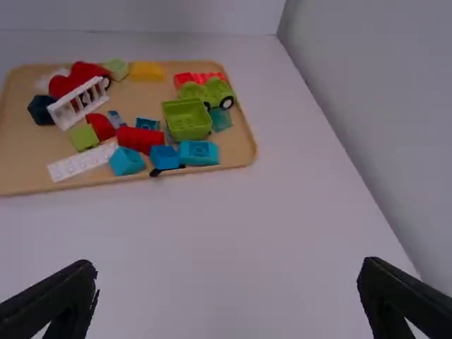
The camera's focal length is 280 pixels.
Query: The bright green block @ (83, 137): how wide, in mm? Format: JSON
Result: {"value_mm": 33}
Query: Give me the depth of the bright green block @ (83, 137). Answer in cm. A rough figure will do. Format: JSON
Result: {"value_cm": 39}
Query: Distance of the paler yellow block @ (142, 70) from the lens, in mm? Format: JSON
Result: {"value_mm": 504}
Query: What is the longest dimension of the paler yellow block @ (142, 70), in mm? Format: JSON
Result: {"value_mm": 61}
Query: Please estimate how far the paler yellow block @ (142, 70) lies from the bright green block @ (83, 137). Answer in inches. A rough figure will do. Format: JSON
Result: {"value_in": 7}
